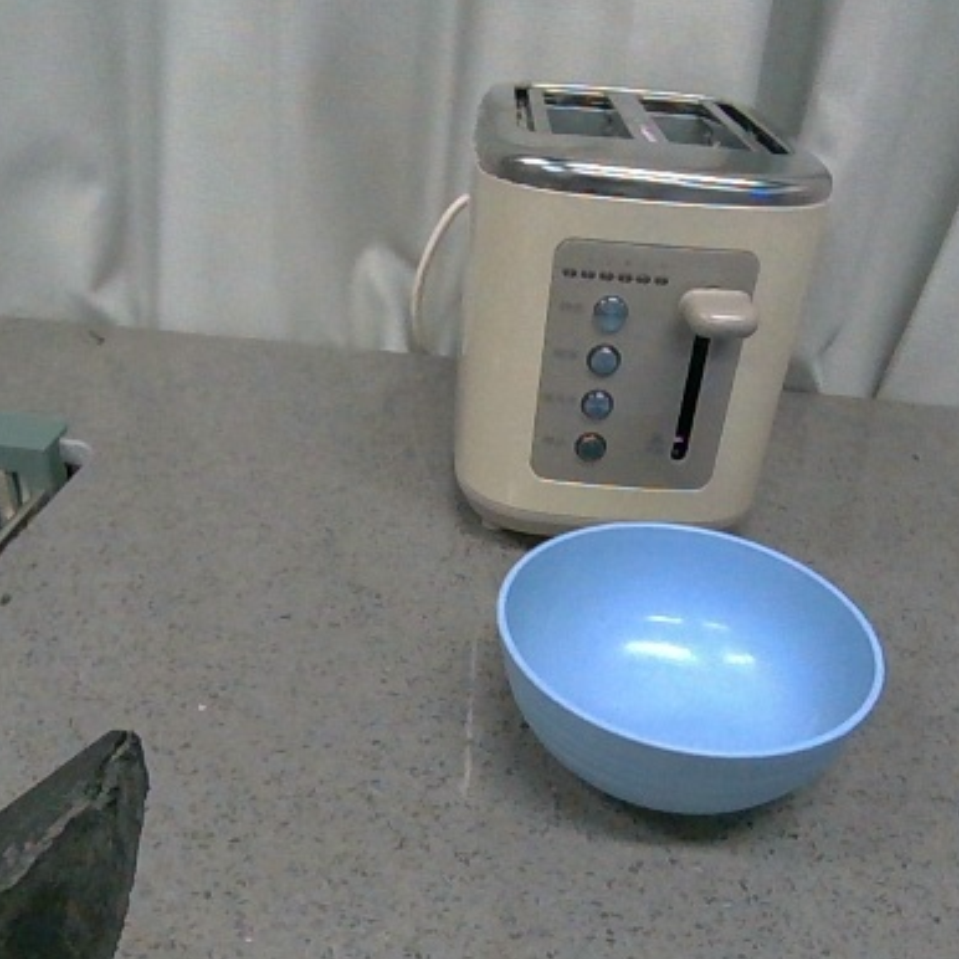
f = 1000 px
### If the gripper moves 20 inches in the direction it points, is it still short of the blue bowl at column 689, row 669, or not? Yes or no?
No.

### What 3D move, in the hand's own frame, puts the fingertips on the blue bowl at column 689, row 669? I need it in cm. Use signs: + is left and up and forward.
(-9, -17, 26)

